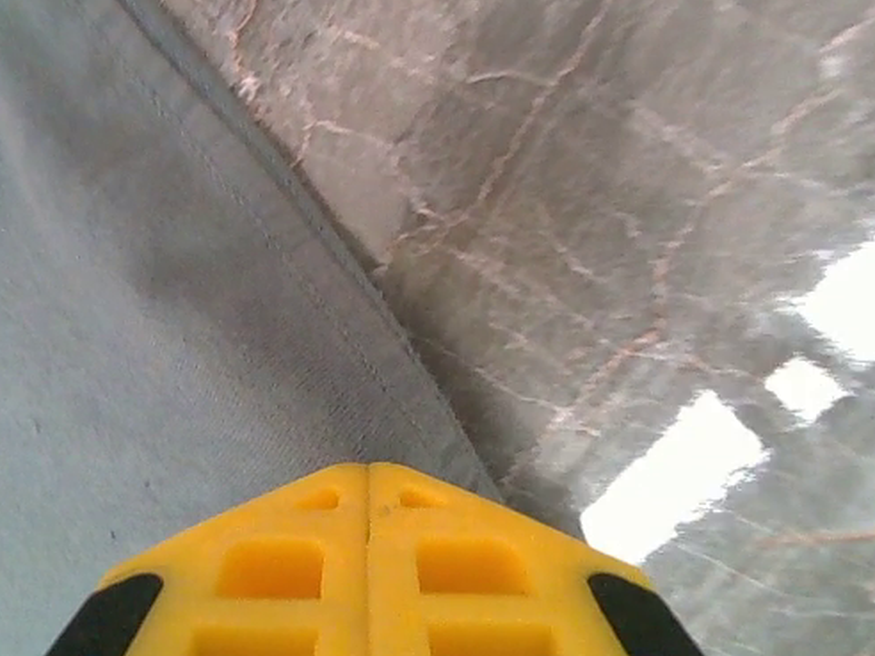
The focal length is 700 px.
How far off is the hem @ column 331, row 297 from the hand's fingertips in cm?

3.8

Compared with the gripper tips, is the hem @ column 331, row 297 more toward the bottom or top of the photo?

top

